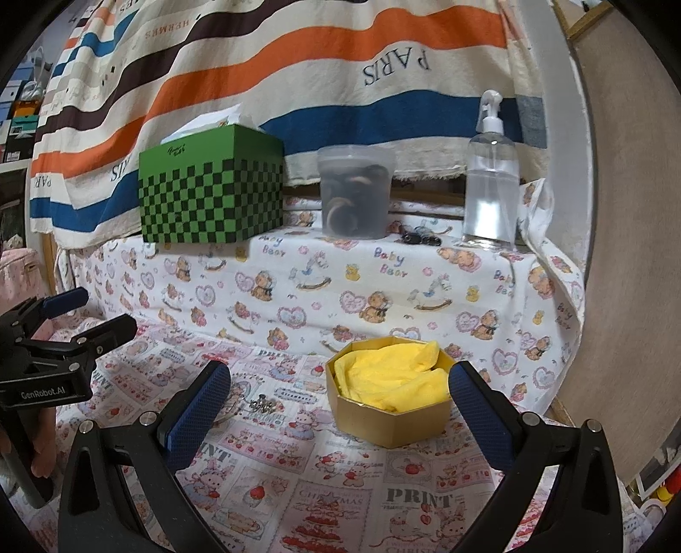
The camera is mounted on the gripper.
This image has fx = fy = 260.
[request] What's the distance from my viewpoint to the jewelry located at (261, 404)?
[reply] 22.8 centimeters
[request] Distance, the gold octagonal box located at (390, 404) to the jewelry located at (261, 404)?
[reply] 12.5 centimeters
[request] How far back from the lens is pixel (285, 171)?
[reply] 35.4 centimeters
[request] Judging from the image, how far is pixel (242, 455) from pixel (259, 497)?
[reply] 4.3 centimeters
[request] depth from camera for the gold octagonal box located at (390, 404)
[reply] 18.8 centimeters
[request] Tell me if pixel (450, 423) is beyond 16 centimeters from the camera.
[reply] yes
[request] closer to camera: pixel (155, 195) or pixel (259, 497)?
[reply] pixel (259, 497)
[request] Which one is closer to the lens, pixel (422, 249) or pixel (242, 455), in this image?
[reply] pixel (242, 455)
